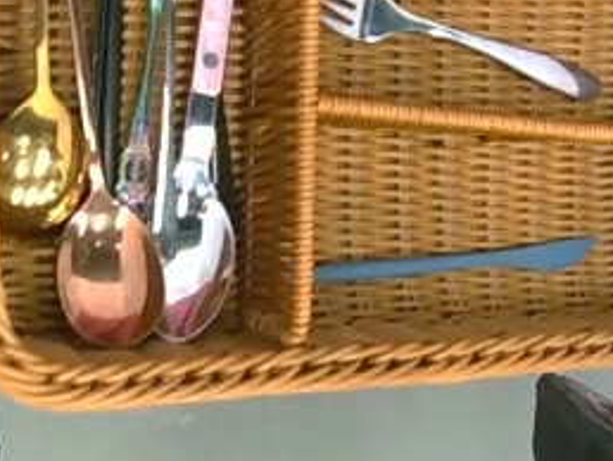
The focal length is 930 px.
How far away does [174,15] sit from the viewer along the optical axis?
1.180 feet

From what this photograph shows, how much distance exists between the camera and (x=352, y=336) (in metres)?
0.379

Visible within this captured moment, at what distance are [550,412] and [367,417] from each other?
0.301m

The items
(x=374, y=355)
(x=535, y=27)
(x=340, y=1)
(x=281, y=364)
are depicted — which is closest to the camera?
(x=281, y=364)

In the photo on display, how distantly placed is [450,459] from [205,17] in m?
0.245

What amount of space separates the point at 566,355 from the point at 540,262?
2.59 inches

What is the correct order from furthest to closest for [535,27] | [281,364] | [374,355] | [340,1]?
[535,27], [340,1], [374,355], [281,364]

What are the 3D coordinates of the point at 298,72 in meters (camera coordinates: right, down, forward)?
(-0.003, -0.057, 0.341)

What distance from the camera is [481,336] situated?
0.400 meters

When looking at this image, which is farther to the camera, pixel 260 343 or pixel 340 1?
pixel 340 1

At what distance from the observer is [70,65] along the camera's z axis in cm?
34.7

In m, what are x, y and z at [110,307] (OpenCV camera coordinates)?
(-0.070, 0.028, 0.328)

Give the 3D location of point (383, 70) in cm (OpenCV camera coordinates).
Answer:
(3.4, -7.1, 42.0)

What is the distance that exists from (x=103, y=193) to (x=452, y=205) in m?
0.175

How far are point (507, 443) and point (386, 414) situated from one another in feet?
0.257

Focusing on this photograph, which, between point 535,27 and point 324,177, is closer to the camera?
point 324,177

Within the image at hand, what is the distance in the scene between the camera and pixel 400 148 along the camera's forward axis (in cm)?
42.7

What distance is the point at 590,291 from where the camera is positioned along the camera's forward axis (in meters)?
0.488

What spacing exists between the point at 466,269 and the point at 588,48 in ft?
0.431

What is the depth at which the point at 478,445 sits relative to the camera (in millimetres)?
468

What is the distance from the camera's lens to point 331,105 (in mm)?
348

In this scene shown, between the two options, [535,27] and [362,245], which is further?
[535,27]

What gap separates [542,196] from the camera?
47.1 centimetres
